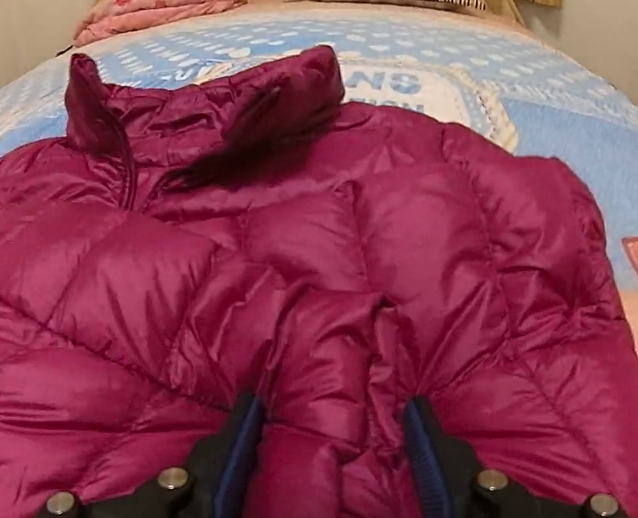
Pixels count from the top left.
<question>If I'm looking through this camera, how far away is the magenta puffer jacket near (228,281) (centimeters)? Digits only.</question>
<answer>12</answer>
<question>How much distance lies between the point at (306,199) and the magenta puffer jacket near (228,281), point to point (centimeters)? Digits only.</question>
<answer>5</answer>
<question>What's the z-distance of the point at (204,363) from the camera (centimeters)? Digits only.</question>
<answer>11</answer>
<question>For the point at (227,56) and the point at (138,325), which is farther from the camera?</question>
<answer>point at (227,56)</answer>
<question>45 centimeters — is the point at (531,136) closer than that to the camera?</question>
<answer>Yes.</answer>
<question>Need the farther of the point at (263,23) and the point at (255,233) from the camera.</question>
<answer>point at (263,23)</answer>
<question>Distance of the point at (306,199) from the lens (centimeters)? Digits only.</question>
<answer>16</answer>
